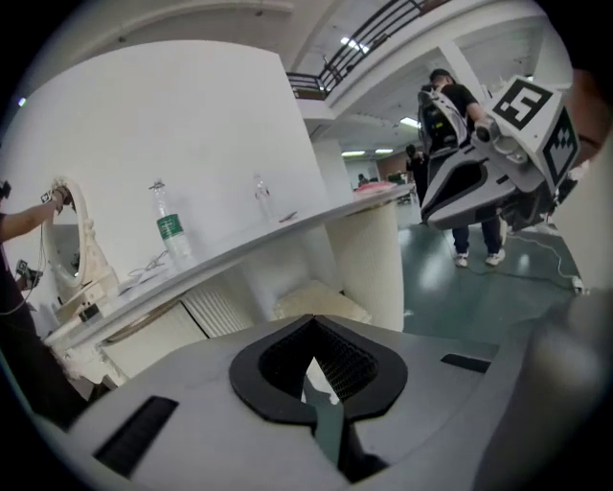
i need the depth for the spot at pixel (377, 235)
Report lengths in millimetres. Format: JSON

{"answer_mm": 441}

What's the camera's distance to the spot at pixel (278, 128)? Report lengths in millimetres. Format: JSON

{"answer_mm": 698}

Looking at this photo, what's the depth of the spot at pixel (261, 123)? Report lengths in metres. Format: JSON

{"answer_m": 0.649}

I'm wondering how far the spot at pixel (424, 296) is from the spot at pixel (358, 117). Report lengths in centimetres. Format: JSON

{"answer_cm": 383.3}

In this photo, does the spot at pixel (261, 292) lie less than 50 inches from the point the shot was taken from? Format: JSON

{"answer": true}

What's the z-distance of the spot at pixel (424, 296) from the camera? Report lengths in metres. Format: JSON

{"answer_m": 0.844}

